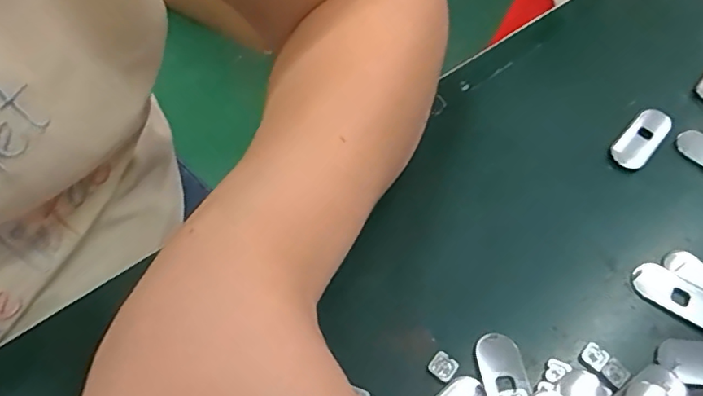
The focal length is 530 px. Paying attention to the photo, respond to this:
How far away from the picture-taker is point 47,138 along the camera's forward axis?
21.4 cm

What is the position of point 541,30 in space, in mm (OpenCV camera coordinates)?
(122, -108, 335)

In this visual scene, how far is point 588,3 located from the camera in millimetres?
348

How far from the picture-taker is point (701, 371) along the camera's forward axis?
216 mm

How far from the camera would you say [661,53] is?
1.086ft

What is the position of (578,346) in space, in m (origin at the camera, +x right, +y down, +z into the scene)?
(0.098, 0.064, 0.223)

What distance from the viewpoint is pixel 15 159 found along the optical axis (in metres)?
0.21

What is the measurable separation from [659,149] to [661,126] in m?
0.01

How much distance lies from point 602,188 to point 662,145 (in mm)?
51

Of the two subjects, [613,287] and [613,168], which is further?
[613,168]

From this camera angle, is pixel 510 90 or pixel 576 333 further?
pixel 510 90

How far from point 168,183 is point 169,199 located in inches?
0.45

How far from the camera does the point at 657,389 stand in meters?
0.20

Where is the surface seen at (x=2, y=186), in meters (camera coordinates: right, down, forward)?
(-0.131, -0.004, 0.208)

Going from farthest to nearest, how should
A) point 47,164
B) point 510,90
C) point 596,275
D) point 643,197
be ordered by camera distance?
point 510,90, point 643,197, point 596,275, point 47,164

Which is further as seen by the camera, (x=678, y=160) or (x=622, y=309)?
(x=678, y=160)

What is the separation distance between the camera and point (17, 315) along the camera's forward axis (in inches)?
10.53

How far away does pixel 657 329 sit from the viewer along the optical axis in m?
0.23

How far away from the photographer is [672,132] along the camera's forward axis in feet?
0.95

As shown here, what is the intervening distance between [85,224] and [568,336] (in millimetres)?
245

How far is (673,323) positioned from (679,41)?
0.20 meters

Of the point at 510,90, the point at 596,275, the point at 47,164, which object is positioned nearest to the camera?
the point at 47,164

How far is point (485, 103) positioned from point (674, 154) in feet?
0.35
